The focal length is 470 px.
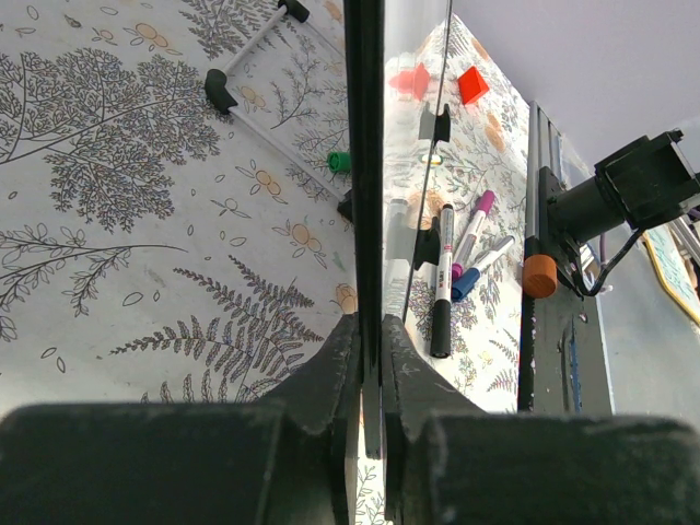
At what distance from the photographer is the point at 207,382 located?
0.608 ft

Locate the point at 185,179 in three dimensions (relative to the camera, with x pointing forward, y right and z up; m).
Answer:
(0.224, -0.076, 0.038)

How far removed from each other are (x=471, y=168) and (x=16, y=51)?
36.5cm

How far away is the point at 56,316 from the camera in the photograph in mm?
162

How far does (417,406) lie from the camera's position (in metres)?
0.076

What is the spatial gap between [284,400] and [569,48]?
0.801 meters

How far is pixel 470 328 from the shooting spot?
0.328m

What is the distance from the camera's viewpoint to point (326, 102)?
33.7 centimetres

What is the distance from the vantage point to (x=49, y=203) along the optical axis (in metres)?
0.178

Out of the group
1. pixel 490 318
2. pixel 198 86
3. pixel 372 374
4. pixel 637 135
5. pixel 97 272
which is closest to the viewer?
pixel 372 374

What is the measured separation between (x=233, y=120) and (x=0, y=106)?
10.7cm

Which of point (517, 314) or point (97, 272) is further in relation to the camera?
point (517, 314)

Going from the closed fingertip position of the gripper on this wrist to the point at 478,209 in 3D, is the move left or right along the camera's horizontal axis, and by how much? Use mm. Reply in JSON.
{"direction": "right", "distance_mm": 110}

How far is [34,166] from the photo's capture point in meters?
0.181

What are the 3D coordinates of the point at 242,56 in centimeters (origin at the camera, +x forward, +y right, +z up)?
(28.8, -6.5, 12.4)

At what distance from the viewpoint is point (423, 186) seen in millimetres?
373

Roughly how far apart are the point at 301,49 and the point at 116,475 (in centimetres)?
35.9

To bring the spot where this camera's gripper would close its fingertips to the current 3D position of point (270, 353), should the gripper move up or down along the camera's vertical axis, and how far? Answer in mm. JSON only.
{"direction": "down", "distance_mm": 20}

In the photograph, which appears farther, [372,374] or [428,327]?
[428,327]

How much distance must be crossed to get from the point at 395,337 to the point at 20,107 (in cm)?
17.4

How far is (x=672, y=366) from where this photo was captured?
61.7 cm

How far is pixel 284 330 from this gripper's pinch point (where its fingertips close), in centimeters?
8.2

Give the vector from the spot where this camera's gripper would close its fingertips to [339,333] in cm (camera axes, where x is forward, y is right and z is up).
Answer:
(-2.6, -0.9, 0.2)

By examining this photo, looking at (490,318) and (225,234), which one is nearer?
(225,234)

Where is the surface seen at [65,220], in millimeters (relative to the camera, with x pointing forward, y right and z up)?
(179, -105, 16)

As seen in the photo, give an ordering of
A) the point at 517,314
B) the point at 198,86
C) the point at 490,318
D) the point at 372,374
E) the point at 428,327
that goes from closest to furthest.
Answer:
the point at 372,374 < the point at 198,86 < the point at 428,327 < the point at 490,318 < the point at 517,314

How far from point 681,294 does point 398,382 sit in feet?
3.187
